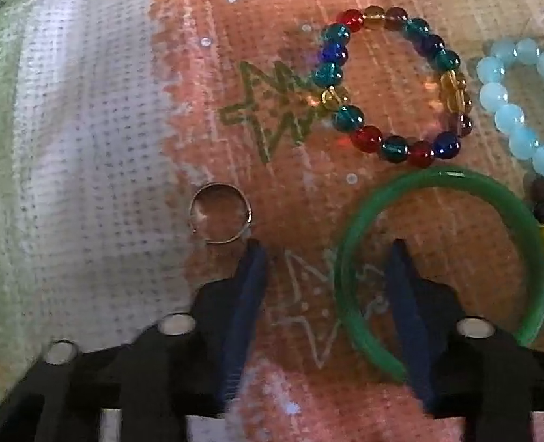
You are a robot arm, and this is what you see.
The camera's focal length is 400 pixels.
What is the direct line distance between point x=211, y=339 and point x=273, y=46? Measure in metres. ~0.106 metres
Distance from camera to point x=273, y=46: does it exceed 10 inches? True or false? false
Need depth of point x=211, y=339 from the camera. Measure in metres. Approximately 0.080 metres.
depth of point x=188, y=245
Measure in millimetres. 124 millimetres from the camera.
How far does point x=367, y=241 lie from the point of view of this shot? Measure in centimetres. Roughly 12.4 centimetres.
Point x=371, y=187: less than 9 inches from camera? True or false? true
